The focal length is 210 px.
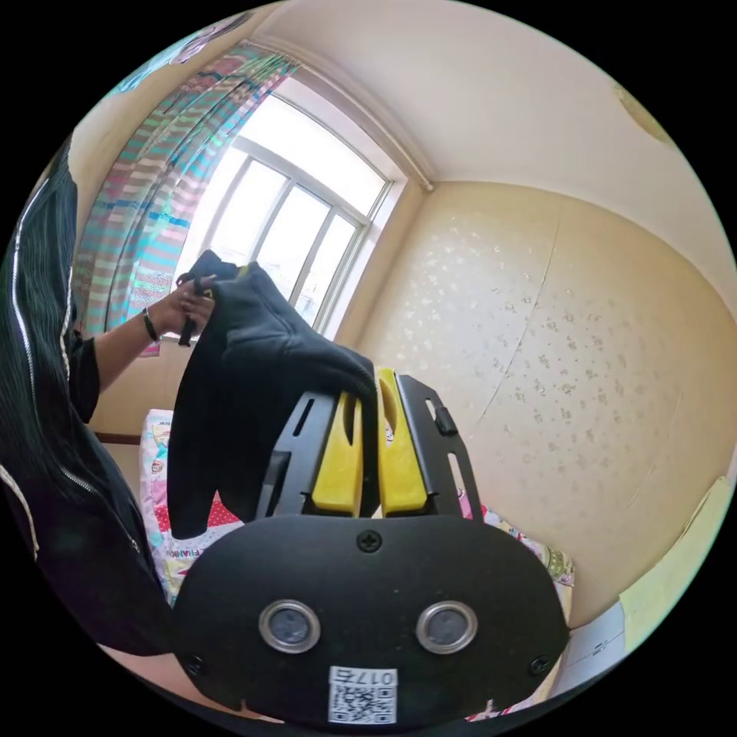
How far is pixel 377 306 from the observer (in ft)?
7.159

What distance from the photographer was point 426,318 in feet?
5.929

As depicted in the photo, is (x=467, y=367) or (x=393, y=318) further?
(x=393, y=318)

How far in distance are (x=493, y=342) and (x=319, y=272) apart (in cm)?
166.0

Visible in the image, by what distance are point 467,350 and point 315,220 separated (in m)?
1.713

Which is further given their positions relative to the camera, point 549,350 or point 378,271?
point 378,271

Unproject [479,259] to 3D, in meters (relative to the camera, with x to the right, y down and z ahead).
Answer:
(0.939, -0.979, 1.519)

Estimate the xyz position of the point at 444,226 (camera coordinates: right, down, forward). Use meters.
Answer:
(0.745, -1.459, 1.735)

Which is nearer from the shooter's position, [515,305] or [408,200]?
[515,305]

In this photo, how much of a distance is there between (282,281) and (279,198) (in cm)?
71.4

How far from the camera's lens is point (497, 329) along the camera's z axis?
4.641ft

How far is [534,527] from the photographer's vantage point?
1014mm

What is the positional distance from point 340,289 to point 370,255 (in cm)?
45.9

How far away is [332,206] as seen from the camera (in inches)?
63.26

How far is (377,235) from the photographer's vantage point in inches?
72.60

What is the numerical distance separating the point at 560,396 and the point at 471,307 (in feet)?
3.081

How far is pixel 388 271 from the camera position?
6.895 ft

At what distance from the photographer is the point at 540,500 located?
1.042 metres

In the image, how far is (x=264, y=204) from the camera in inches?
49.29

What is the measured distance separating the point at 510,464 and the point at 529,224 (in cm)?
191.6

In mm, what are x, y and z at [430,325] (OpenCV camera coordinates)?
(537, -434, 1780)
